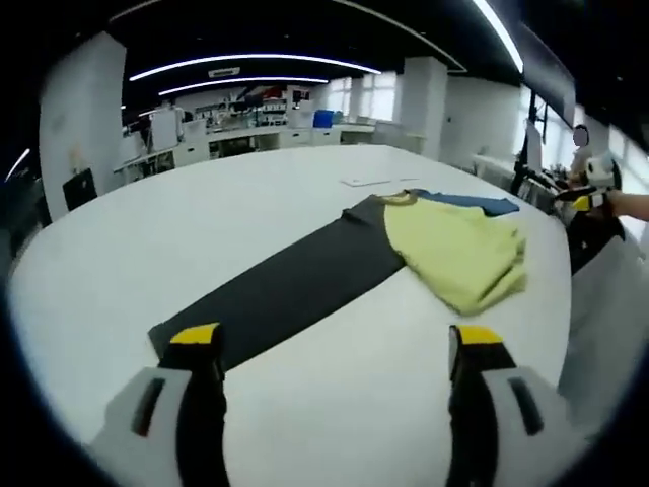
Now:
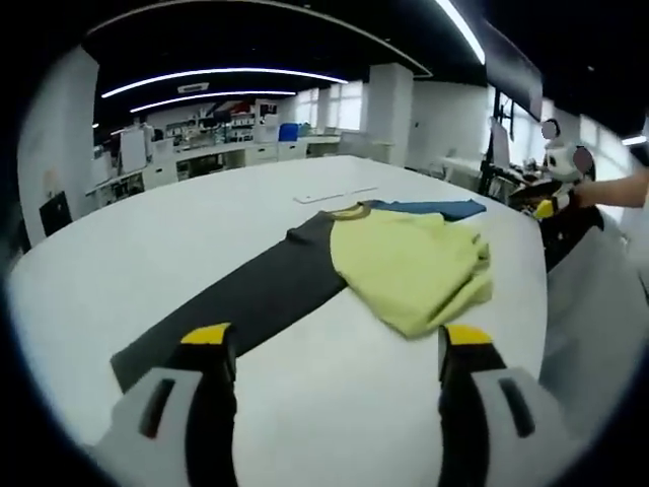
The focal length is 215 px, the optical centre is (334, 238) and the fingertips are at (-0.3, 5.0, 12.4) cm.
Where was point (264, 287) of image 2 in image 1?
[325, 262]
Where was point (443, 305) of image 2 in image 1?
[489, 289]
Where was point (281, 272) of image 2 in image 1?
[340, 249]
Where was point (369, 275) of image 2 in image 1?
[426, 256]
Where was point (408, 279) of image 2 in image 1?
[458, 263]
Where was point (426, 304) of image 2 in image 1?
[476, 287]
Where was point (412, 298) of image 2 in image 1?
[464, 280]
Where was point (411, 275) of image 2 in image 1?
[460, 260]
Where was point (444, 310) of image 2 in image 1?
[490, 294]
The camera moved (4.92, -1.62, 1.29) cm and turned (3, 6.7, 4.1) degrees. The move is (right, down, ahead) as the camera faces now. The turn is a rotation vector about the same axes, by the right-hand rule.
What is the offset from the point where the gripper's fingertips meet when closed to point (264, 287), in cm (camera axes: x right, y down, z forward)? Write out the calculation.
In image 1: (325, 262)
Lens distortion: too large to triangulate
Estimated depth ≈ 26.1 cm
Right of the camera ≈ -9.0 cm
Down from the camera ≈ 6.3 cm
From the fingertips = (right, down, depth) - fingertips = (-9.0, 6.3, 26.1) - (-0.3, 5.0, 12.4) = (-8.7, 1.3, 13.7) cm
Would the fingertips close on that exact spot? no
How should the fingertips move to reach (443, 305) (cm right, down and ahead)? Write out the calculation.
In image 1: (489, 289)
Lens distortion: large, but it has little effect on this depth
With the camera's turn undone = (489, 289) rotated by (-3, -6.7, -4.1) degrees = (459, 287)
Shift in y = 287 - 305 = -18 px
Pixels from centre = 287 - 238 = 49 px
Depth = (focal length · move down - pixels from centre · move ahead) / shift = (215 · (-1.62) - 49 · 1.29) / (-18) = (-348.3 - 63.21) / (-18) = -411.51 / (-18) = 22.9 cm
Right of the camera ≈ 13.4 cm
Down from the camera ≈ 8.1 cm
From the fingertips = (right, down, depth) - fingertips = (13.4, 8.1, 22.9) - (-0.3, 5.0, 12.4) = (13.7, 3.1, 10.5) cm
Would the fingertips close on that exact spot? no
